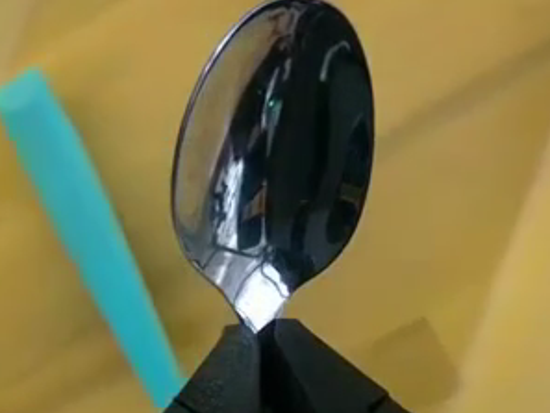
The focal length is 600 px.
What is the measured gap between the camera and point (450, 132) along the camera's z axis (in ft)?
0.577

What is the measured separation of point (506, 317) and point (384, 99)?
69 millimetres

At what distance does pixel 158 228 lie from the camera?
0.178 metres

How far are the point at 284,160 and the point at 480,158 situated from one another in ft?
0.272

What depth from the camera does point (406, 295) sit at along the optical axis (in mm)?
170

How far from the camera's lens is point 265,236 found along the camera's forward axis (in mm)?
110

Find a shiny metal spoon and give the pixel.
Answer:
(273,154)

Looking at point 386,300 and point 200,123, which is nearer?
point 200,123

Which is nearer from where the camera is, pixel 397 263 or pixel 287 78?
pixel 287 78

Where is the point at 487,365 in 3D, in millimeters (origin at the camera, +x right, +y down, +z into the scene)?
(56, 43, 165)

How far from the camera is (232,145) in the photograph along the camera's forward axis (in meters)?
0.110

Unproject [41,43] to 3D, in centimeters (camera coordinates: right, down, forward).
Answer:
(-7.5, -5.3, 18.9)

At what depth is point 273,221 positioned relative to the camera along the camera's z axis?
110 millimetres

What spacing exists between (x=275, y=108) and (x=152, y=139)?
79 millimetres

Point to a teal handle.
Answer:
(87, 236)

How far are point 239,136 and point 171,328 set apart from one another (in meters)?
0.084

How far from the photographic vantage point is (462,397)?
0.164m

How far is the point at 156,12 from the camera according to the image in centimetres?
18.7
